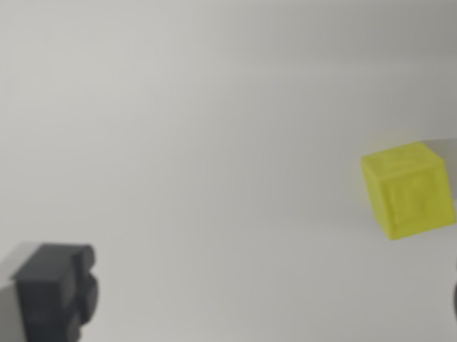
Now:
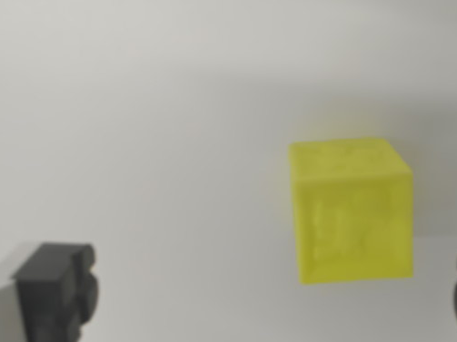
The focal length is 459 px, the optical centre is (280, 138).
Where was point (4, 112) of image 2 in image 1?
[183, 174]
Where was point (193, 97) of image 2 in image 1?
[296, 141]
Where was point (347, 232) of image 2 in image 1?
[412, 204]
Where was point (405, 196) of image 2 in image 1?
[443, 176]
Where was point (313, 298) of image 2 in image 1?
[395, 255]
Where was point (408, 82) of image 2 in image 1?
[428, 104]
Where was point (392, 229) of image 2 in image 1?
[439, 197]
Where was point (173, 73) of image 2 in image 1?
[282, 129]
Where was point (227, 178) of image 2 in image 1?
[325, 187]
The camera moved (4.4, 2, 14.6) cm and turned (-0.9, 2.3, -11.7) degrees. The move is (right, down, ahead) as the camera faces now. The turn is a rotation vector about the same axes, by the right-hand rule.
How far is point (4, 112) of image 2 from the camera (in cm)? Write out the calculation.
In image 1: (183, 174)
Lens distortion: small
Corrected for the turn = (183, 174) rotated by (0.9, -2.3, 11.7) degrees = (159, 145)
Shift in x = 159 − 4 = 155 px
Pixels from centre = 159 − 280 = -121 px
Depth = (focal length × move right − pixels from centre × move ahead) ÷ shift = (459 × 4.4 − (-121) × 14.6) ÷ 155 = (2019.6 − (-1766.6)) ÷ 155 = 3786.2 ÷ 155 = 24.4 cm
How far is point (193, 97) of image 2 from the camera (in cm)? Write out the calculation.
In image 1: (296, 141)
Lens distortion: small
Corrected for the turn = (296, 141) rotated by (0.9, -2.3, 11.7) degrees = (277, 135)
Shift in x = 277 − 193 = 84 px
Pixels from centre = 277 − 280 = -3 px
Depth = (focal length × move right − pixels from centre × move ahead) ÷ shift = (459 × 4.4 − (-3) × 14.6) ÷ 84 = (2019.6 − (-43.8)) ÷ 84 = 2063.4 ÷ 84 = 24.6 cm
